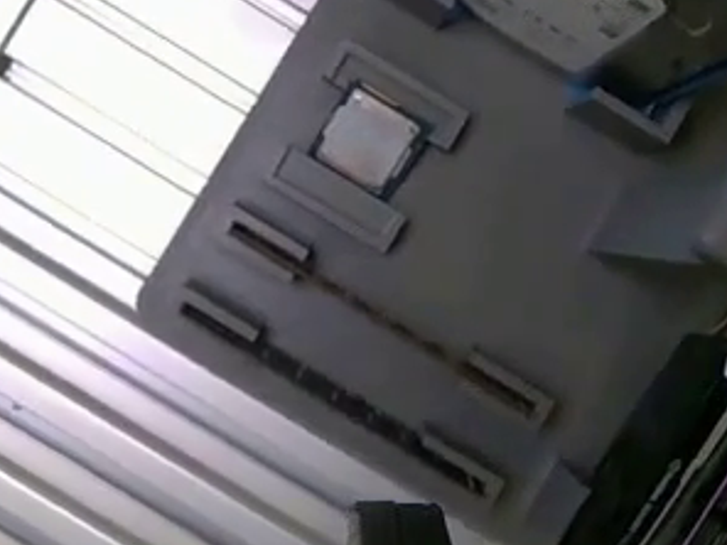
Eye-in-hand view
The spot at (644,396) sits 15 inches from the camera.
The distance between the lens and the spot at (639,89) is 14 inches.
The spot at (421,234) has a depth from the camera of 15 inches.
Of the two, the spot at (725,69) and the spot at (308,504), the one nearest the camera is the spot at (725,69).
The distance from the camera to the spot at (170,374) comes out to 16 inches.
